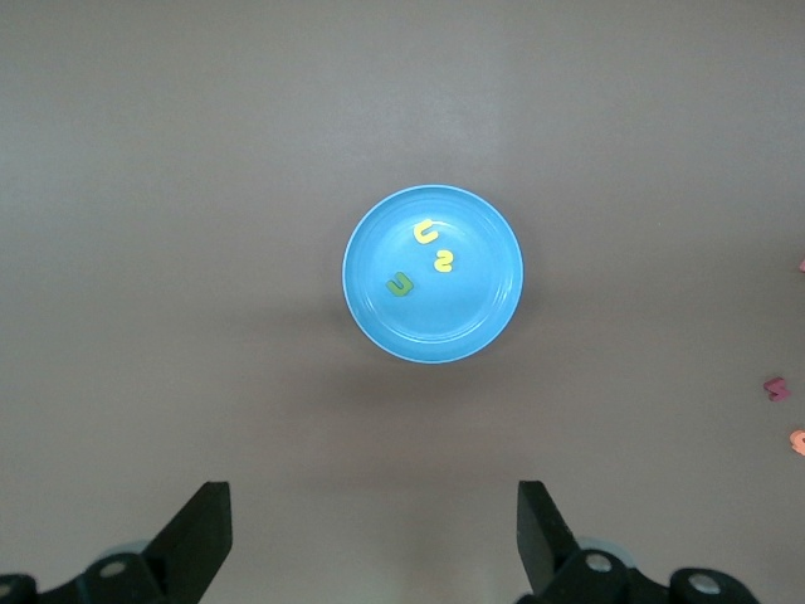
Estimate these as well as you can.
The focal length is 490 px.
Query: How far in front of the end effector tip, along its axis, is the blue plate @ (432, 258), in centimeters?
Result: 39.0 cm.
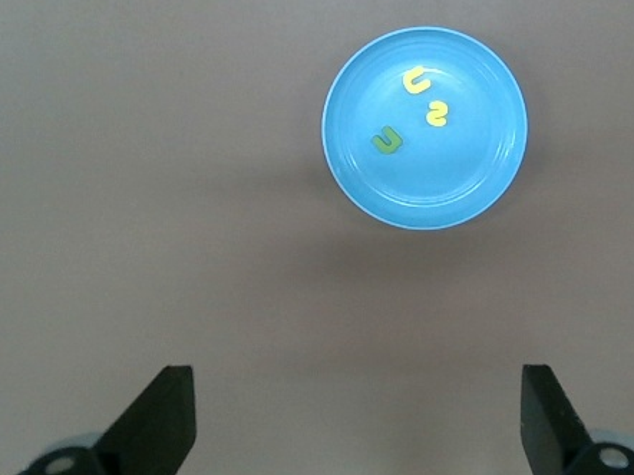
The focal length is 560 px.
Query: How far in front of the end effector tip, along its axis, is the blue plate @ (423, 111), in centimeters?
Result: 39.2 cm.
